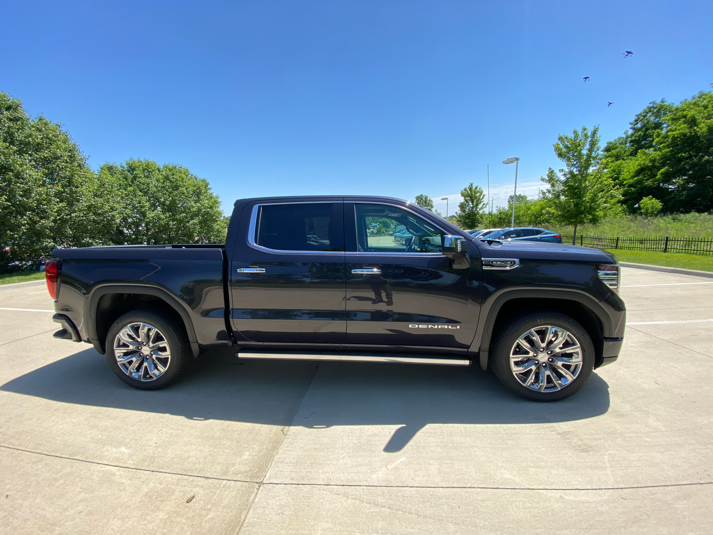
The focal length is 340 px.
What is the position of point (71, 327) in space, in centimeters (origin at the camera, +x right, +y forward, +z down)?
(-294, 351, 62)

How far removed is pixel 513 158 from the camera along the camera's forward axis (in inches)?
949

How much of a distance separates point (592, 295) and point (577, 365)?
0.65m

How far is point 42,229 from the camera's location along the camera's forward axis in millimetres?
11977

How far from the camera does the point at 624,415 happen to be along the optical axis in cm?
295

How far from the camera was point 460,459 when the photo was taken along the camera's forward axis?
2.42 metres

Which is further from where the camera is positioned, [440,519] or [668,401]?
[668,401]

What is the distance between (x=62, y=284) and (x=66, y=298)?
15cm

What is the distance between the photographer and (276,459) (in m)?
2.42

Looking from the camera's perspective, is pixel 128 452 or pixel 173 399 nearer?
pixel 128 452

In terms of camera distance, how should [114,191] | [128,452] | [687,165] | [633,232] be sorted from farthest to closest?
1. [687,165]
2. [633,232]
3. [114,191]
4. [128,452]

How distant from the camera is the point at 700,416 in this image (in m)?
2.92

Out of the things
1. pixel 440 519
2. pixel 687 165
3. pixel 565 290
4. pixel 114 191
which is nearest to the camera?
pixel 440 519

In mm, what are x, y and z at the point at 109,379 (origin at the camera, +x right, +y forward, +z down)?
(-2712, 3734, 1232)

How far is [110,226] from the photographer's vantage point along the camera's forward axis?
16.1 m

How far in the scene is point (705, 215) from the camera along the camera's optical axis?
1038 inches

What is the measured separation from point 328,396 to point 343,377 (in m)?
0.44

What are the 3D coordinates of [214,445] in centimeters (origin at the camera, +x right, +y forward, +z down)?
(-109, 260, 136)

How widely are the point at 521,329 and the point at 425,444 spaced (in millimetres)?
1344

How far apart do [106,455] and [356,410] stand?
192 centimetres

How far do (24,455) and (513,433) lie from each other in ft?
12.1

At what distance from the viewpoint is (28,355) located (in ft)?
14.4
